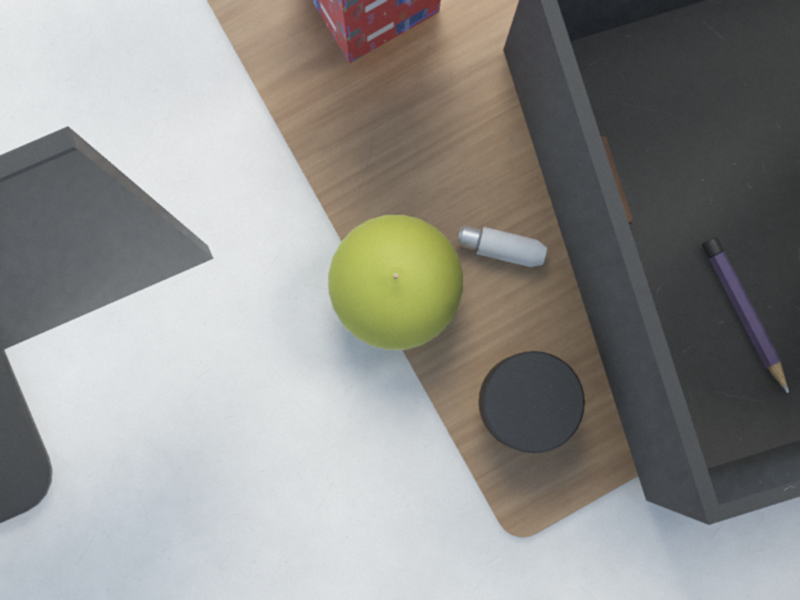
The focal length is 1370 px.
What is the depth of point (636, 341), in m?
0.729
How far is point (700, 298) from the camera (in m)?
0.863
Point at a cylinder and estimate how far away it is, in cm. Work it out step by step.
Pixel: (532, 402)
Opposite edges: (479, 402), (584, 402)
Size in pixels = 584 - 479 = 105 px
Actual size: about 6.3 cm
Distance = focal length * actual size / size in pixels = 1370 * 6.3 / 105 = 82.2 cm
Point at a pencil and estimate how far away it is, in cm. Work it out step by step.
Pixel: (744, 309)
Opposite edges: (708, 240), (787, 391)
Size in pixels = sqrt((787 - 708)^2 + (391 - 240)^2) = 170 px
Actual size: about 10.7 cm
Distance = focal length * actual size / size in pixels = 1370 * 10.7 / 170 = 86.2 cm
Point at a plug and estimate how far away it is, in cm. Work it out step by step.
Pixel: (503, 246)
Opposite edges: (459, 235), (544, 255)
Size in pixels = sqrt((544 - 459)^2 + (255 - 235)^2) = 87 px
Actual size: about 5.4 cm
Distance = focal length * actual size / size in pixels = 1370 * 5.4 / 87 = 85.0 cm
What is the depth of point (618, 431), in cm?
85.9
